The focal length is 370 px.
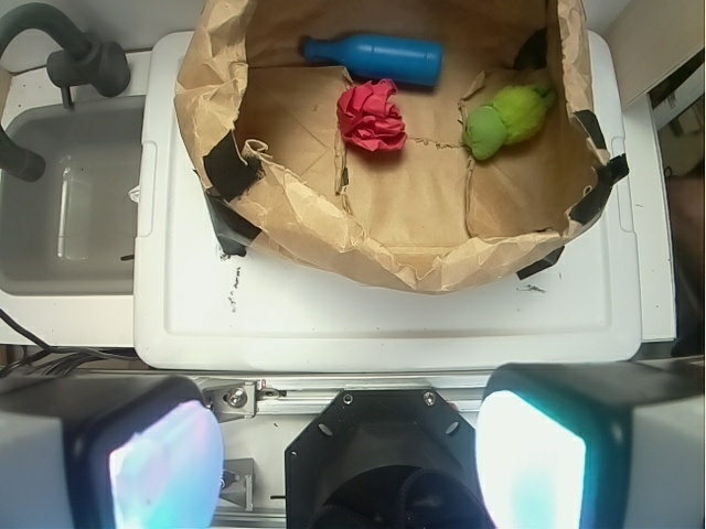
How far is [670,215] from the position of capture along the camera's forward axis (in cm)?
28.7

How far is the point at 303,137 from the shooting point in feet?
0.99

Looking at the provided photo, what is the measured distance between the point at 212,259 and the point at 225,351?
0.241ft

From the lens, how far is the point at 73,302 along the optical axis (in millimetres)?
299

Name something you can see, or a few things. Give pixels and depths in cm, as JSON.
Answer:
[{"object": "green animal", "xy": [506, 114], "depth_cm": 26.7}, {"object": "paper bag", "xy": [332, 236], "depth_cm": 17.3}, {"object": "blue bottle", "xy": [375, 56], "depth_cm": 28.1}, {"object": "white lid", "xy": [364, 320], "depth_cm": 28.3}, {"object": "red wad", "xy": [372, 116], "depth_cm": 26.3}]

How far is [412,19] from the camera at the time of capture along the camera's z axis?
28.5 cm

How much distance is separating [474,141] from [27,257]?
0.40 metres

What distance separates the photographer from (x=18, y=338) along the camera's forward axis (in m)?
0.30

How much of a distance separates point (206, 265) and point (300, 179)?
10.3 centimetres

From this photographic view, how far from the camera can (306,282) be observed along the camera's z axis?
11.30 inches

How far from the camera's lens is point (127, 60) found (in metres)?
0.32

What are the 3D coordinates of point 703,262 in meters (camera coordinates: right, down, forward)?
(0.320, -0.006, 0.282)

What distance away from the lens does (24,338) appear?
298 mm

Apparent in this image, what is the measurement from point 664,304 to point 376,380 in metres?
0.25

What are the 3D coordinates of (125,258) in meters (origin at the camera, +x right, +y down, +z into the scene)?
(-0.178, -0.010, 0.302)
